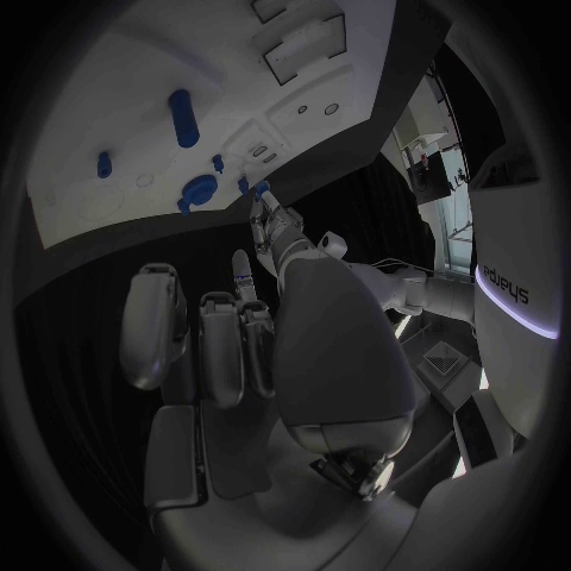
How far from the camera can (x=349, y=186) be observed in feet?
3.501

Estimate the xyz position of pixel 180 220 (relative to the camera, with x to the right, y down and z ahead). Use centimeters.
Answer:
(-24.3, -12.2, 32.9)

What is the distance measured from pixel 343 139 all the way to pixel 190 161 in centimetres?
32.4

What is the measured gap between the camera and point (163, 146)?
0.110 m

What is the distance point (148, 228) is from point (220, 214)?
0.758 ft

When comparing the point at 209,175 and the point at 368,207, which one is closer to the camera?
the point at 209,175

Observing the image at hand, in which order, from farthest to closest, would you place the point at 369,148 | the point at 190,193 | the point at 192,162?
the point at 369,148
the point at 190,193
the point at 192,162

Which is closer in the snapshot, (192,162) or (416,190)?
(192,162)

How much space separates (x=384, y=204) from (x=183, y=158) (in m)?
1.483

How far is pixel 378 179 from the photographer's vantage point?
3.638 ft

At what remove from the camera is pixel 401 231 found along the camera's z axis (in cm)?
121.3

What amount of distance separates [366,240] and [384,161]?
0.668 metres

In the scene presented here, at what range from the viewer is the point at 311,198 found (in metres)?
1.020

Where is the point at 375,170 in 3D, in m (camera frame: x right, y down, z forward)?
(0.793, -0.769, 1.091)

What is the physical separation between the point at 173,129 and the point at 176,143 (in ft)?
0.072

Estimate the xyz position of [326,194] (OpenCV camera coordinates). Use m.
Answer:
(0.317, -0.505, 1.037)

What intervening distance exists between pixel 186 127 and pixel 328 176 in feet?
2.038

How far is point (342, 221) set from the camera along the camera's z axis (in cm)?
108.0

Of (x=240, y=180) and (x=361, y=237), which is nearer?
(x=240, y=180)

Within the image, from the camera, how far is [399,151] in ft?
3.655

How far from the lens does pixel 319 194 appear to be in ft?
3.372

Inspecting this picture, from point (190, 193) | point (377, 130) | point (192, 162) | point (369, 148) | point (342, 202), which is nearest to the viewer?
point (192, 162)

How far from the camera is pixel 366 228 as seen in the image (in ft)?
3.733
